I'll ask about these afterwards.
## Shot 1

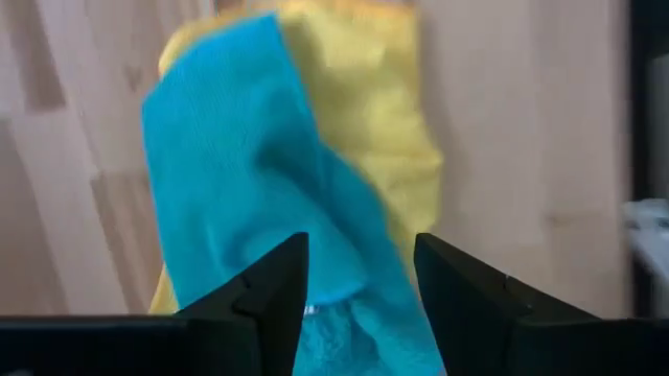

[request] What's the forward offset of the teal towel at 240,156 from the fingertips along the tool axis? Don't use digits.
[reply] two inches
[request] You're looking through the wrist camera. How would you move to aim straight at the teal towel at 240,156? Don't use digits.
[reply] two inches left, then one inch up
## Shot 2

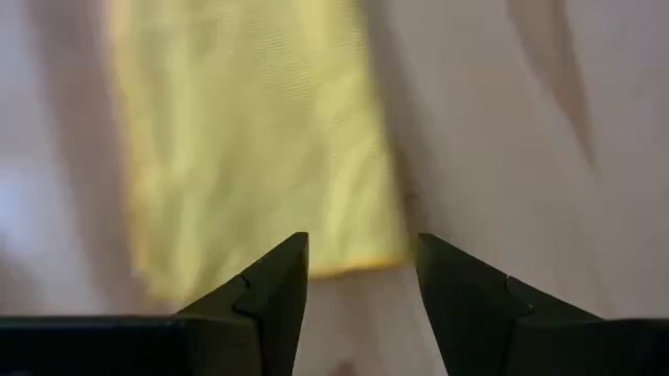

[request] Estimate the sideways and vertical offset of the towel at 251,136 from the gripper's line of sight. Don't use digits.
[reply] two inches left, then one inch up
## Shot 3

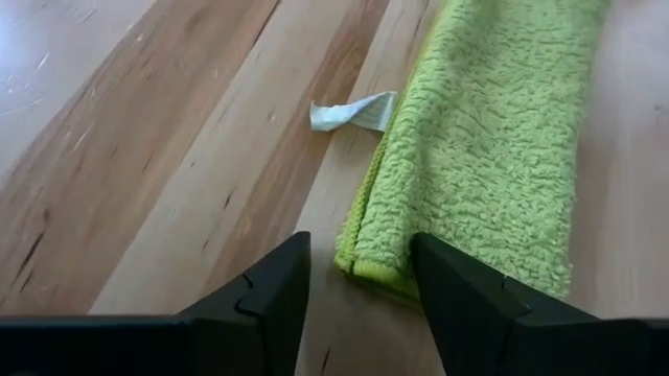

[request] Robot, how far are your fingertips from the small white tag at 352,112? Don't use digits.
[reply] two inches
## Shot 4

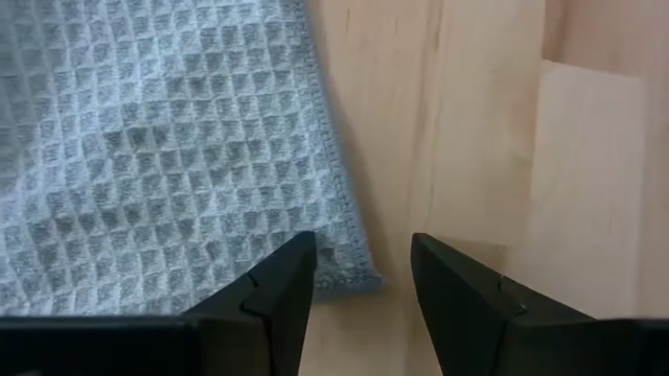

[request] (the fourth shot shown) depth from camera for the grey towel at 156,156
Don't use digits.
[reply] four inches
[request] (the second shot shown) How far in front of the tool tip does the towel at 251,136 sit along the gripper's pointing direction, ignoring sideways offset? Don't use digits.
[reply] four inches
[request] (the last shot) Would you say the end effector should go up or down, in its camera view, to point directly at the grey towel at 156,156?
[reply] up
